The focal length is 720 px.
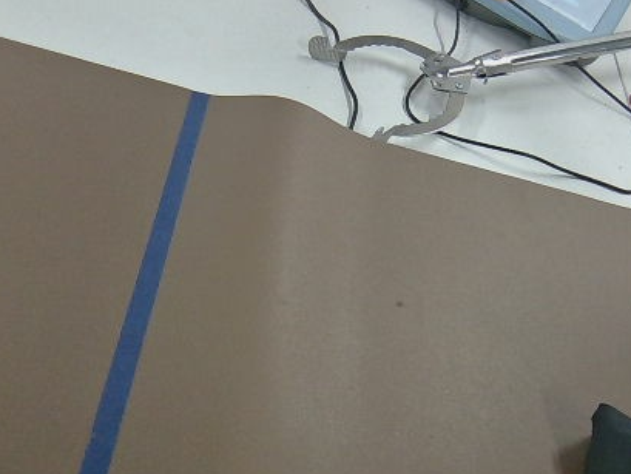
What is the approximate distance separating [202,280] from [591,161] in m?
0.459

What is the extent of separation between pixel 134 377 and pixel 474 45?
0.550m

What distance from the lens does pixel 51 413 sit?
279 millimetres

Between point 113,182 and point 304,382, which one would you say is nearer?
point 304,382

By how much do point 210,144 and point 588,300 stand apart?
225 millimetres

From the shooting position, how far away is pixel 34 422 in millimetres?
275

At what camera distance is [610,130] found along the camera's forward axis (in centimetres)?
70.2

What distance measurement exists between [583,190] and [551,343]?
0.309m

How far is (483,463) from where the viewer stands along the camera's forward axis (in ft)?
1.020

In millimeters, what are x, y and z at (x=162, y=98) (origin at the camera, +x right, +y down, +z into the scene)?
(-83, -76, 406)

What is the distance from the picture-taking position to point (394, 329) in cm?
34.5

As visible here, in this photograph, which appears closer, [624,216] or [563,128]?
[624,216]

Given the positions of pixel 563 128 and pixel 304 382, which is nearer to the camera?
pixel 304 382

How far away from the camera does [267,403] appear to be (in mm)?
304

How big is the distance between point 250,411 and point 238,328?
41 millimetres

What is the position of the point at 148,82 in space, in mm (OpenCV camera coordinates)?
(-92, -85, 411)

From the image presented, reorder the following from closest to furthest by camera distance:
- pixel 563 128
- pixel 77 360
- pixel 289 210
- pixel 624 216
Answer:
1. pixel 77 360
2. pixel 289 210
3. pixel 624 216
4. pixel 563 128

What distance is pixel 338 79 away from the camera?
63.5 cm

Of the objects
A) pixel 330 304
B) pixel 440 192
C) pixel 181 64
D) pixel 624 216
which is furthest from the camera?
pixel 181 64

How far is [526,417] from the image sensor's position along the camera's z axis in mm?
332

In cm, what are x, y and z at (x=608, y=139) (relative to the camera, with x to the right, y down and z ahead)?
(28.4, -9.4, 69.0)

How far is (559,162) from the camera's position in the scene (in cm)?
64.8

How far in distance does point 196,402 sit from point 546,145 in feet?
1.553
